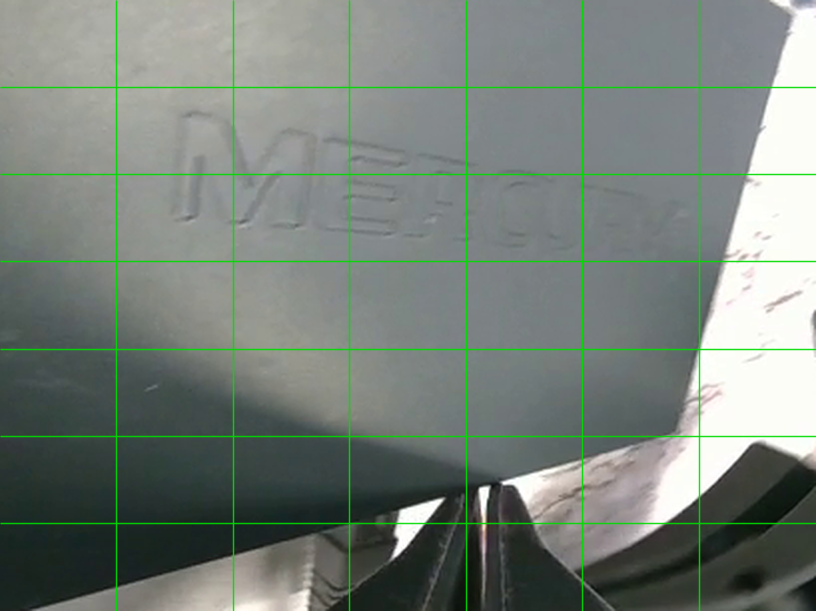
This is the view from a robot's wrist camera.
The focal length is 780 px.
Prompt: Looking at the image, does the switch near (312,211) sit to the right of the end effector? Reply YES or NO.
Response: NO

